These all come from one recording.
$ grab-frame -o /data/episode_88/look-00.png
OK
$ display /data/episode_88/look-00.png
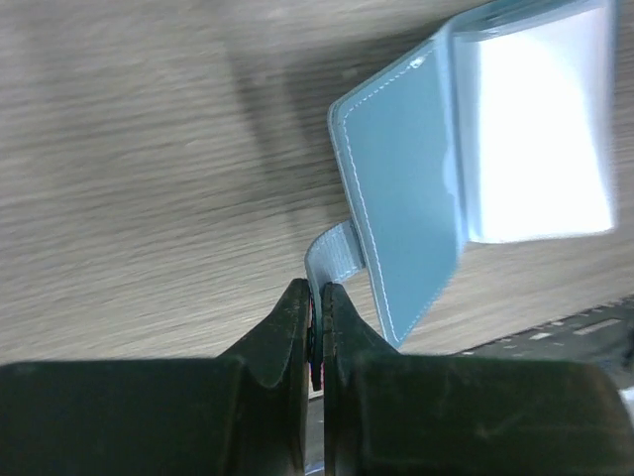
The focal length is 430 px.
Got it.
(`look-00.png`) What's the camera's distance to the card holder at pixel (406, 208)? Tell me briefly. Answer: The card holder at pixel (406, 208) appears at a camera distance of 15.1 cm.
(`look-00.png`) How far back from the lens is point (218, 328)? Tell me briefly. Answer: Along the camera's viewing axis, point (218, 328) is 19.9 cm out.
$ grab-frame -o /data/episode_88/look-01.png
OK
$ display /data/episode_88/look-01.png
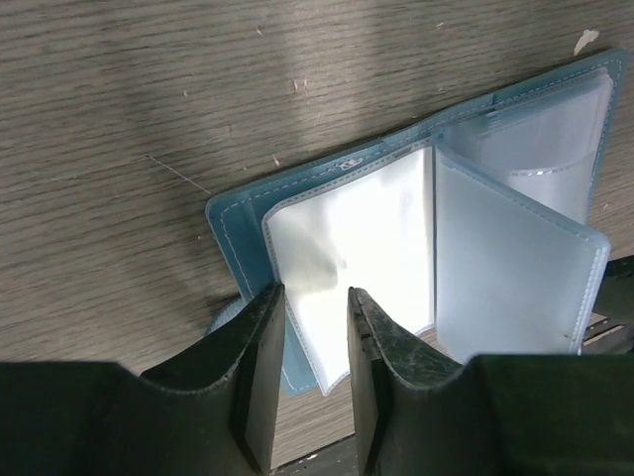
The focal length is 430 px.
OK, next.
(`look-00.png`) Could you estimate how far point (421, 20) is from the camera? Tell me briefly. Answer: Measured from the camera, point (421, 20) is 16.0 cm away.
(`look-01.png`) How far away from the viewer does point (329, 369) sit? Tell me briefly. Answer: From the lens, point (329, 369) is about 17.8 cm away.
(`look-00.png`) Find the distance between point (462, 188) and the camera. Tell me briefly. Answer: From where the picture was taken, point (462, 188) is about 18.4 cm away.
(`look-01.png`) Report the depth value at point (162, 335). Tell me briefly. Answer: The distance between the lens and point (162, 335) is 14.6 cm.
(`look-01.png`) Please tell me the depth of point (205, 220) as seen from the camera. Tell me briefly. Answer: Looking through the camera, point (205, 220) is about 12.8 cm away.
